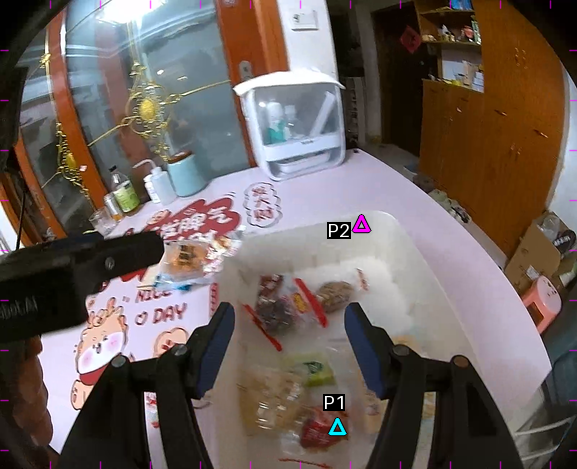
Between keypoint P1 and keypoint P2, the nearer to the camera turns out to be keypoint P1.
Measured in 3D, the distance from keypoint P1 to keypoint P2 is 10.6 inches.
